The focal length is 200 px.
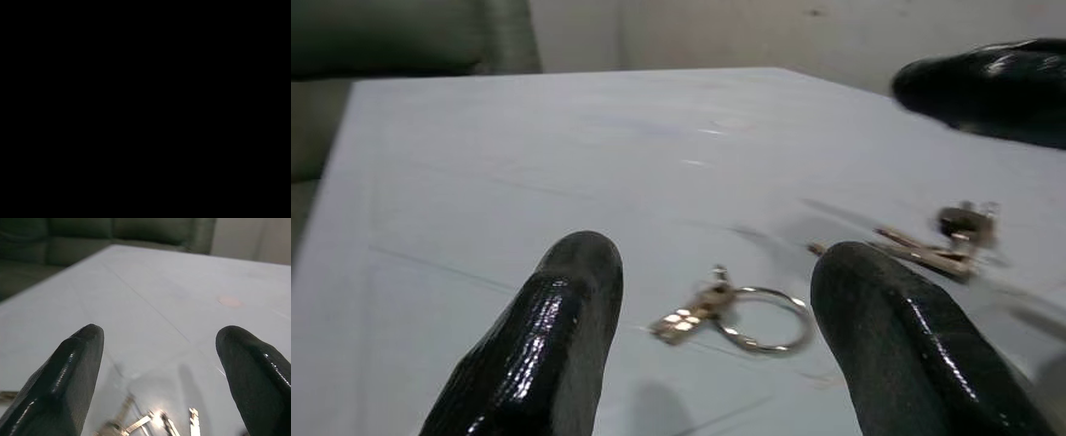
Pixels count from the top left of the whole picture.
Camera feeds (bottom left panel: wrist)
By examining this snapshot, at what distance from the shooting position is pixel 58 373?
2.40 inches

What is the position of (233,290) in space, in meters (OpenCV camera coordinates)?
(0.197, -0.081, 0.450)

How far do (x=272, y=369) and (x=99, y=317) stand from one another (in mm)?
268

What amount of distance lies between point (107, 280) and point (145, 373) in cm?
28.7

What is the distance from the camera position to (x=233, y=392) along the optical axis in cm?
8.9

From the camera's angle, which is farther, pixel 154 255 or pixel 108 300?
pixel 154 255

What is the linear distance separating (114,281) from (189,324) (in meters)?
0.210

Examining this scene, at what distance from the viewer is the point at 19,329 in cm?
26.4

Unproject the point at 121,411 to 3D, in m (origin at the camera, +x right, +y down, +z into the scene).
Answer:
(-0.021, 0.074, 0.178)

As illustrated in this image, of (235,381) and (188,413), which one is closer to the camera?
(235,381)

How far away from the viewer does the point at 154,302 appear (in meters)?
0.366

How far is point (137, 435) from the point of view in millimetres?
161

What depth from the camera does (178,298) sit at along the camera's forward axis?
0.390 m

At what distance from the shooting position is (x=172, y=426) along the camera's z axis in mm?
171

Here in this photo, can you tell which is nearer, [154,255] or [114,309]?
[114,309]

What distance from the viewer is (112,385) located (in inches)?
7.93

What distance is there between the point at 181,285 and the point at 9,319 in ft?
1.092
